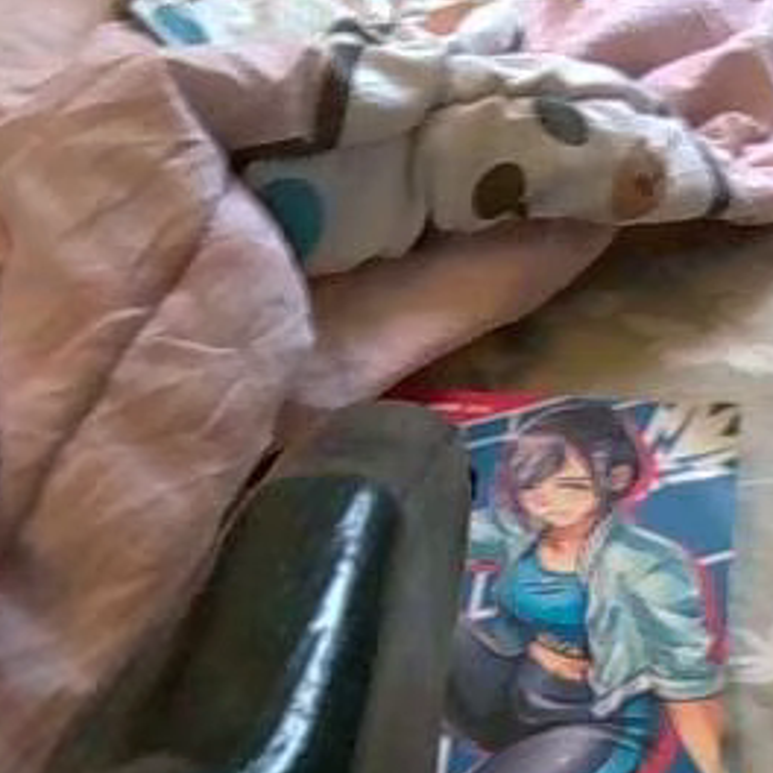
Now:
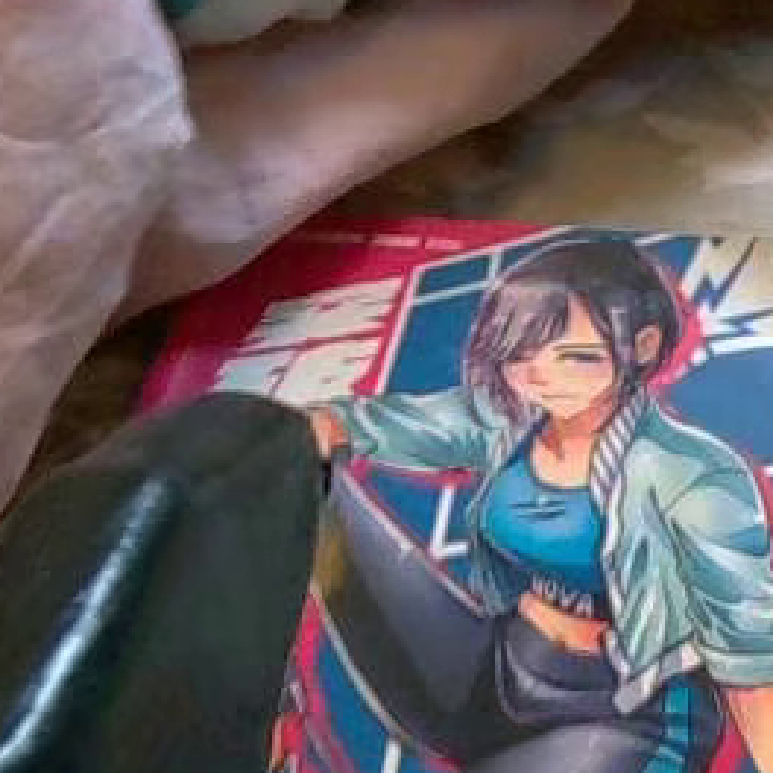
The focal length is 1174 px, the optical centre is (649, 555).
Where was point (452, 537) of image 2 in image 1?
[483, 605]
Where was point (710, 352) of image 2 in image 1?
[663, 482]
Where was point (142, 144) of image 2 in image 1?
[285, 347]
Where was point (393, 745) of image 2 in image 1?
[445, 737]
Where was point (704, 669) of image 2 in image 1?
[653, 689]
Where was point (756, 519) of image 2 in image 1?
[692, 593]
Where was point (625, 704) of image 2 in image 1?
[600, 712]
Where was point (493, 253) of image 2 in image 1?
[512, 415]
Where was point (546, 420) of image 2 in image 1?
[548, 528]
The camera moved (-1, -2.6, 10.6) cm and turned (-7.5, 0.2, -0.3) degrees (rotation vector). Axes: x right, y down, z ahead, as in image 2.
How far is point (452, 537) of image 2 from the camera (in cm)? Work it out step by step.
In image 1: (483, 605)
Lens distortion: small
Without the rotation = (483, 605) rotated by (7.5, -0.2, 0.3) degrees = (478, 450)
Shift in y = 450 − 537 = -87 px
Pixels from centre = 450 − 555 = -105 px
Depth = (focal length × move down − pixels from centre × move ahead) ÷ shift = (1174 × (-2.6) − (-105) × 10.6) ÷ (-87) = (-3052.4 − (-1113)) ÷ (-87) = -1939.4 ÷ (-87) = 22.3 cm
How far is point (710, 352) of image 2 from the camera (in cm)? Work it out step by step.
In image 1: (663, 482)
Lens distortion: small
Without the rotation = (663, 482) rotated by (7.5, -0.2, 0.3) degrees = (660, 326)
Shift in x = 660 − 710 = -50 px
Pixels from centre = 660 − 649 = 11 px
Depth = (focal length × move right − pixels from centre × move ahead) ÷ shift = (1174 × (-1) − 11 × 10.6) ÷ (-50) = (-1174 − 116.6) ÷ (-50) = -1290.6 ÷ (-50) = 25.8 cm
